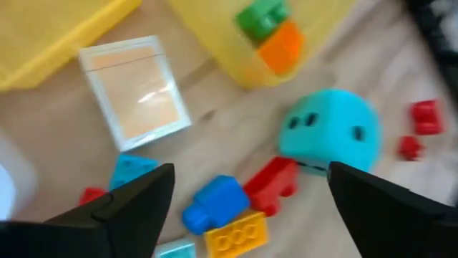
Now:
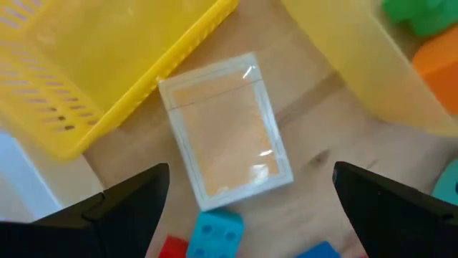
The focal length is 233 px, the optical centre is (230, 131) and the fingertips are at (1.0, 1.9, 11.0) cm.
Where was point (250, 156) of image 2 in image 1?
[157, 108]
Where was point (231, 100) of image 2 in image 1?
[139, 67]
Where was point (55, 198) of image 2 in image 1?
out of view
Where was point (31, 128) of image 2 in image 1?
out of view
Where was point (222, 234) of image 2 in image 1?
[139, 166]
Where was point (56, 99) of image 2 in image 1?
out of view
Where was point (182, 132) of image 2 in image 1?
[101, 88]
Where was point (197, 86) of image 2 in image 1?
[111, 54]
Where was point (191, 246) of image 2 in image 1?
[113, 181]
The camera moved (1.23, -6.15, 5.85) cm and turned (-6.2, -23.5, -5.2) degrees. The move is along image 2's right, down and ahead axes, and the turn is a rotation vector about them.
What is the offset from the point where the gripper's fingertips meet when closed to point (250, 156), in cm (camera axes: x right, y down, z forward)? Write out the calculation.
Same point in image 1: (157, 108)
Lens distortion: small
With the camera's turn undone = (157, 108) rotated by (6.2, 23.5, 5.2) degrees = (258, 81)
Shift in y = 81 - 156 = -75 px
Pixels from centre = 81 - 131 = -50 px
Depth = (focal length · move down - pixels from centre · move ahead) / shift = (233 · (-6.15) - (-50) · 5.85) / (-75) = (-1432.95 - (-292.5)) / (-75) = -1140.45 / (-75) = 15.2 cm
Right of the camera = (x - centre x) · depth / focal length = (250 - 230) · 15.2 / 233 = 1.3 cm
Down from the camera = (y - centre y) · depth / focal length = (156 - 131) · 15.2 / 233 = 1.6 cm
From the fingertips = (right, down, depth) - fingertips = (1.3, 1.6, 15.2) - (1.0, 1.9, 11.0) = (0.3, -0.3, 4.2) cm
Between the fingers? no
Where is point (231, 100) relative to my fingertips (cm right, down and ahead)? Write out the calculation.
Same point in image 1: (139, 67)
Lens distortion: small
With the camera's turn undone = (139, 67) rotated by (6.2, 23.5, 5.2) degrees = (244, 40)
Shift in y = 40 - 100 = -60 px
Pixels from centre = 40 - 131 = -91 px
Depth = (focal length · move down - pixels from centre · move ahead) / shift = (233 · (-6.15) - (-91) · 5.85) / (-60) = (-1432.95 - (-532.35)) / (-60) = -900.6 / (-60) = 15.0 cm
Right of the camera = (x - centre x) · depth / focal length = (231 - 230) · 15.0 / 233 = 0.1 cm
Down from the camera = (y - centre y) · depth / focal length = (100 - 131) · 15.0 / 233 = -2.0 cm
From the fingertips = (right, down, depth) - fingertips = (0.1, -2.0, 15.0) - (1.0, 1.9, 11.0) = (-0.9, -3.9, 4.0) cm
Between the fingers? no
